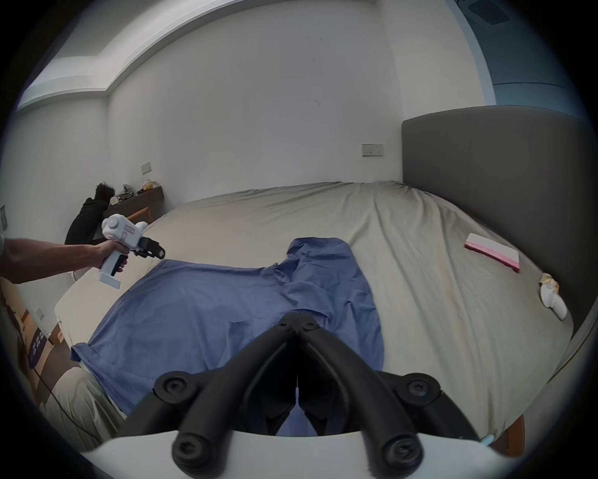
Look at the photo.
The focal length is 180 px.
Depth estimate for the point at (333,151), please. In millimeters, please.
1212 millimetres
How far from the camera would you say the point at (276,256) is, in millimeters?
473 millimetres
Find the difference in distance from the camera, the point at (224,208) versus the point at (346,234). In millimeters, please.
469 millimetres
closer one? the point at (242,240) / the point at (296,261)
the point at (296,261)
Guess how far the point at (415,137) is from the lens. In millimeters, please.
879 millimetres
